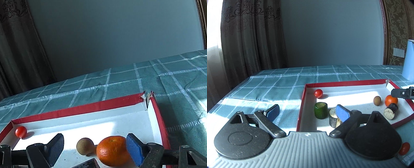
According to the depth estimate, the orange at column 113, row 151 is seventeen centimetres from the camera.
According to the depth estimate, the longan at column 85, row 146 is twenty-one centimetres from the camera.
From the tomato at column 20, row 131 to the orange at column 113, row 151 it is twenty-three centimetres.
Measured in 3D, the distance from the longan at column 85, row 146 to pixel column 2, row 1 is one hundred twenty-nine centimetres.
